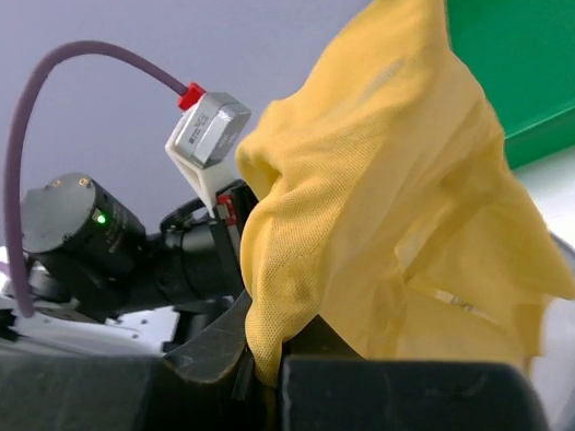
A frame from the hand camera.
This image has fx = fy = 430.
<question>what is distance of pixel (x=0, y=314) to the camera
Measure in centimetres. Spell it out.</question>
<answer>Forty-six centimetres.</answer>
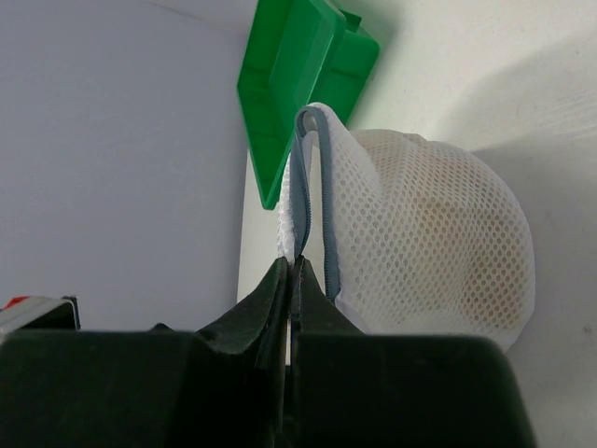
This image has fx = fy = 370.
<question>what is distance of pixel (x=37, y=300) to the camera
Measure in centimetres. Spell it out.</question>
<answer>Twenty centimetres.</answer>
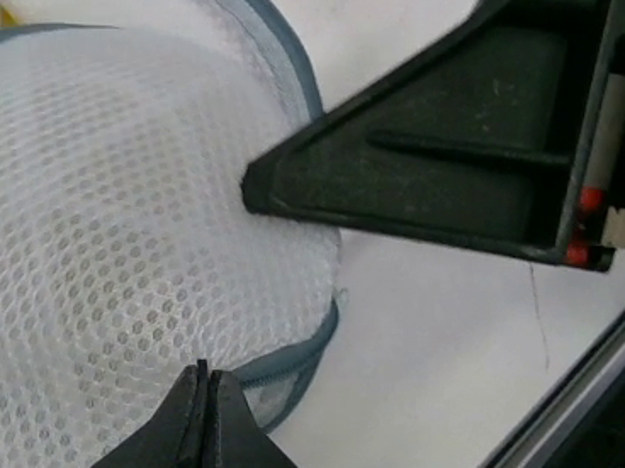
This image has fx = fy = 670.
<question>what is distance of pixel (x=398, y=167) to the camera
Measure in centimetres. Spell it out.</question>
<answer>Seventeen centimetres.</answer>
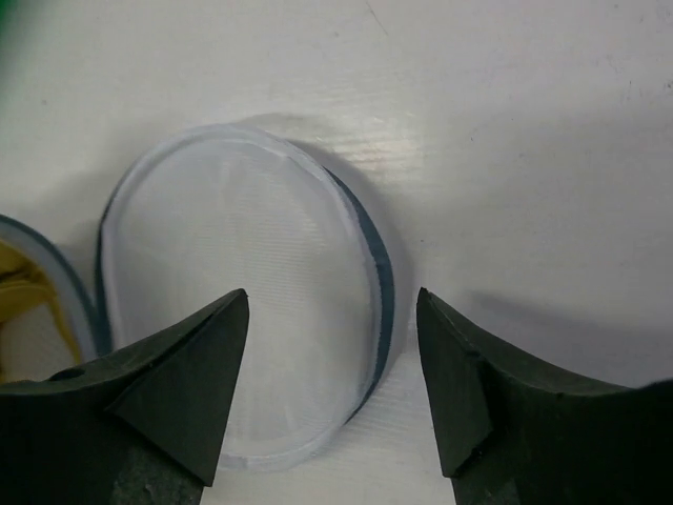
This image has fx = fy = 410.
<question>what is distance of pixel (x=414, y=288) to the camera
Measure in centimetres. Spell it out.</question>
<answer>Eighteen centimetres.</answer>
